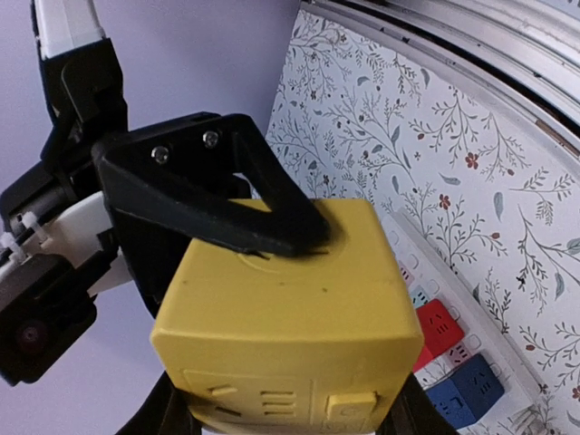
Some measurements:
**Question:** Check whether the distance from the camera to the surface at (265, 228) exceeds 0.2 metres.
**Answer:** No

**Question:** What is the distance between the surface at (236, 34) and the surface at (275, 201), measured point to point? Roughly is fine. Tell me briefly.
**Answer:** Looks like 0.65 metres.

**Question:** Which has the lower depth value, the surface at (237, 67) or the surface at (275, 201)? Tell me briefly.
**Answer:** It looks like the surface at (275, 201) is nearer.

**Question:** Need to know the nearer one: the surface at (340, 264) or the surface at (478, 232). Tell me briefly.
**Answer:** The closer one is the surface at (340, 264).

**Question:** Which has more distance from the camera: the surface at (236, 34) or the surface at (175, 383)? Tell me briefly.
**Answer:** The more distant is the surface at (236, 34).

